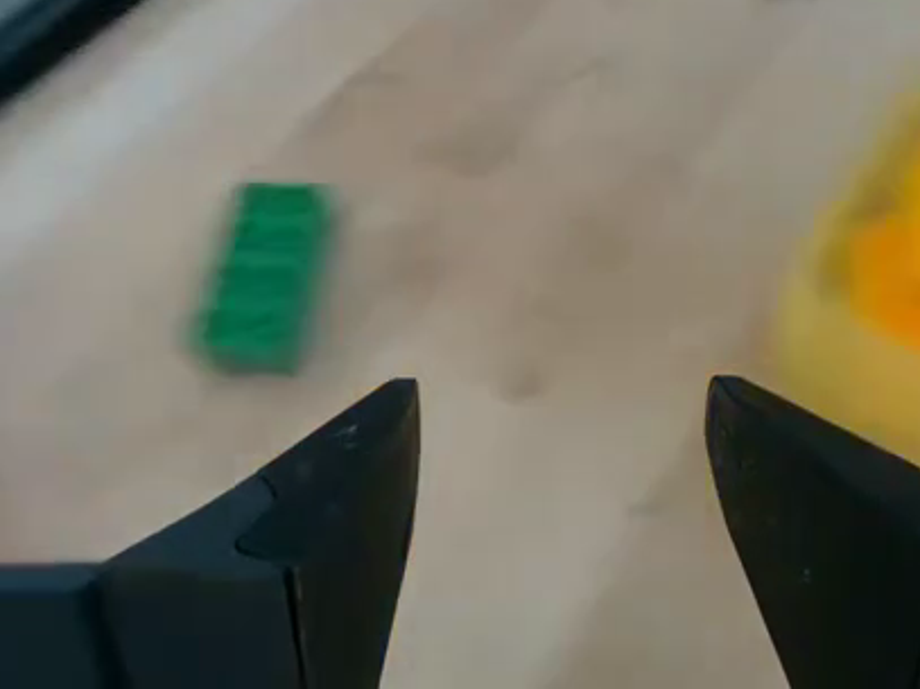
Prompt: Estimate the camera's range to the green two-by-four studded brick.
Response: It's 23.2 cm away.

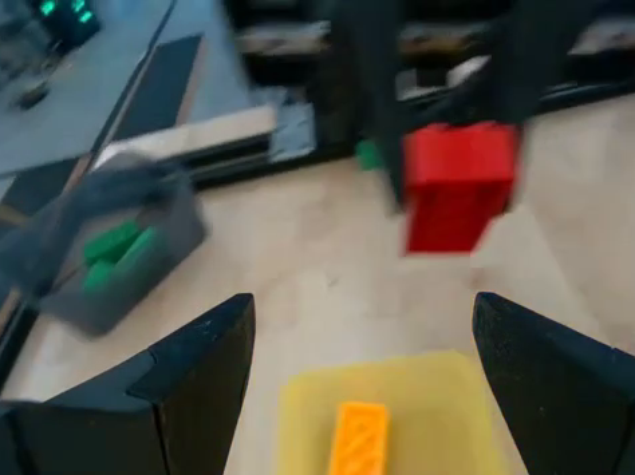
Prompt: Estimate the camera's range to the dark grey bin at (139, 192).
Response: It's 54.7 cm away.

